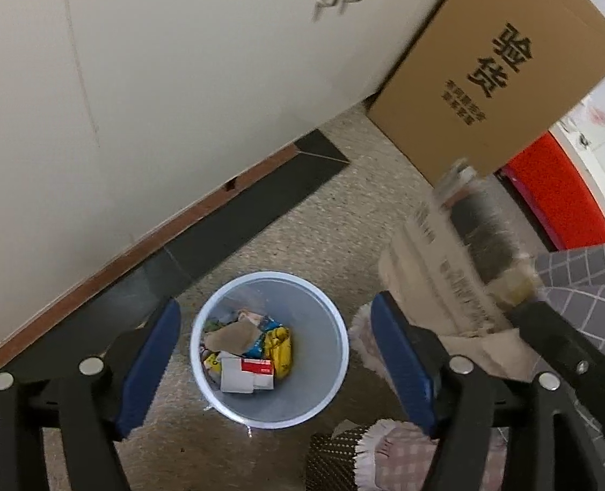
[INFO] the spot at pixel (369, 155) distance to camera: 1.088m
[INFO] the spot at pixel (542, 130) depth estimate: 0.741m
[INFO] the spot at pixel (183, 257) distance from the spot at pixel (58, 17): 0.674m
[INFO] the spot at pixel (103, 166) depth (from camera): 0.372m
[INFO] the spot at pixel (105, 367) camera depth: 0.068m
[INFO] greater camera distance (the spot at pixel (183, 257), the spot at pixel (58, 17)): the spot at pixel (183, 257)
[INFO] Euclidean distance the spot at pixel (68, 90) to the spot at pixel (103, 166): 0.155m
